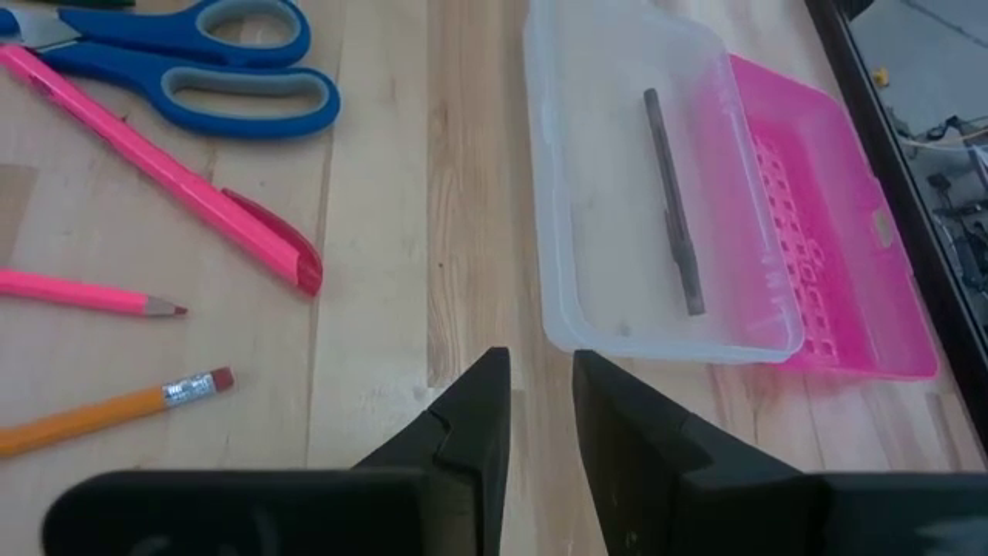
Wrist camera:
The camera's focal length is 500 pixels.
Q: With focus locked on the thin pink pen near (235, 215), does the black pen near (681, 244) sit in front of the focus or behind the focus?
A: behind the focus
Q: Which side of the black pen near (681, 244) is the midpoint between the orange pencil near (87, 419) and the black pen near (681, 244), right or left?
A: left
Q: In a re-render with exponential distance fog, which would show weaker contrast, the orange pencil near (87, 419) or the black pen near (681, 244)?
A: the black pen
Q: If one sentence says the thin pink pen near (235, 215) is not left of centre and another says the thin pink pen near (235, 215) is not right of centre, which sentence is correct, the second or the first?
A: the second
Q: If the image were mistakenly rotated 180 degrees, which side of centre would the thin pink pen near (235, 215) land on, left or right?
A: right
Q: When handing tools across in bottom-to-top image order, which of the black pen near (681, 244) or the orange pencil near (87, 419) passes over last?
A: the black pen
